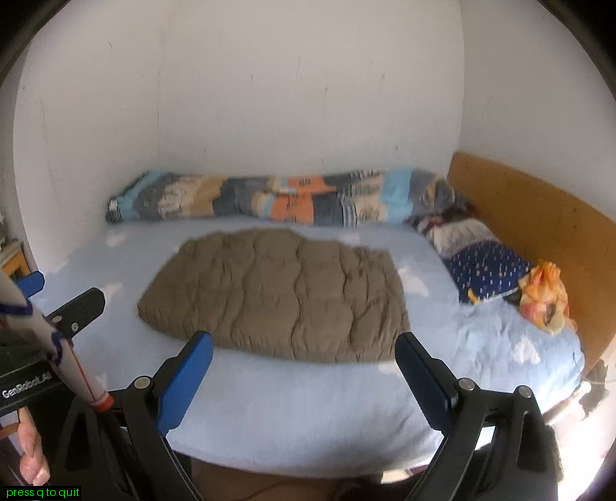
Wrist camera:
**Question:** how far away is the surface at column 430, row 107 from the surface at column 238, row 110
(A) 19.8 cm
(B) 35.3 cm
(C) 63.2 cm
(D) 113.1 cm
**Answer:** (D)

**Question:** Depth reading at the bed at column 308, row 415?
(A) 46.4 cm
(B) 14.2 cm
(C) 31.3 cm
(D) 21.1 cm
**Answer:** (C)

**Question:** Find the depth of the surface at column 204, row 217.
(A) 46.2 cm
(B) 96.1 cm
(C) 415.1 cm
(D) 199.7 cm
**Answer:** (B)

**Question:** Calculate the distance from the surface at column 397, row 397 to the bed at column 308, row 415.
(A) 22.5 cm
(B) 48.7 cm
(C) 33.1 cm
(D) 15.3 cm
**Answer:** (D)

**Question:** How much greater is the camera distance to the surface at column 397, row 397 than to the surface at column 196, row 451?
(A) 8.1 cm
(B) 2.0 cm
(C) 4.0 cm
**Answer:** (A)

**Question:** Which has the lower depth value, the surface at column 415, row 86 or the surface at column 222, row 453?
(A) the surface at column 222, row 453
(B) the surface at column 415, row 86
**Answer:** (A)

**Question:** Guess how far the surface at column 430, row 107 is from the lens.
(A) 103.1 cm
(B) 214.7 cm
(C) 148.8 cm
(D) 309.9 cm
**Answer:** (A)

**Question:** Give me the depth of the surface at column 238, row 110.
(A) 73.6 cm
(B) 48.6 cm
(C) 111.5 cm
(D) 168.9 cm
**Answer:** (C)

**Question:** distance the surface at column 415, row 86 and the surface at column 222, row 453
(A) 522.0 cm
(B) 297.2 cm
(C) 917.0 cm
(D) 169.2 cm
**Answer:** (D)

